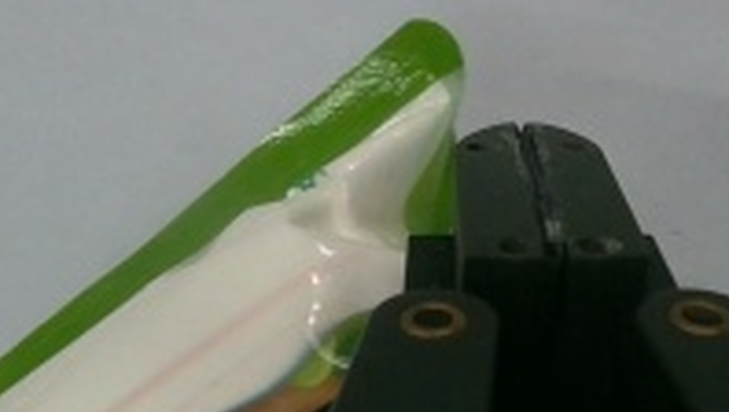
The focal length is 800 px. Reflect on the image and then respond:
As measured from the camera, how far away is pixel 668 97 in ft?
0.422

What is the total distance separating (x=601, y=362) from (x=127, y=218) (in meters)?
0.110

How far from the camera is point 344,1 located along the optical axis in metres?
0.162

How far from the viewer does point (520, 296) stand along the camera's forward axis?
0.080m

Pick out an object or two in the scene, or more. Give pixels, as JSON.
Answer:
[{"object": "bag", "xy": [248, 281]}]

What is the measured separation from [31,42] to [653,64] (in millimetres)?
139

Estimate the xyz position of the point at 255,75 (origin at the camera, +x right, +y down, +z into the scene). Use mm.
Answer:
(-21, -26, 163)

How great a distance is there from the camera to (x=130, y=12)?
18.3 centimetres

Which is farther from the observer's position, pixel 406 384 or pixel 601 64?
pixel 601 64

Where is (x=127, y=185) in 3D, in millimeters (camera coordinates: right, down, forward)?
(-46, -4, 166)

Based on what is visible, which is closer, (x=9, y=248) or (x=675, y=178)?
(x=675, y=178)

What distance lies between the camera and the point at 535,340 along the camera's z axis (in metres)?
0.081

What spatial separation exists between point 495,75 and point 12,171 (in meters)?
0.105

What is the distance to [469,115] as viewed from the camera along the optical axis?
0.449ft

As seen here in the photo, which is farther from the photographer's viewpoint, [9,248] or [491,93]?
[9,248]

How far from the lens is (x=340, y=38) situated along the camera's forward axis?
0.159 metres

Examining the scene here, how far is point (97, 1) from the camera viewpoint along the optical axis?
0.188 m

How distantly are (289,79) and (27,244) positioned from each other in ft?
0.205
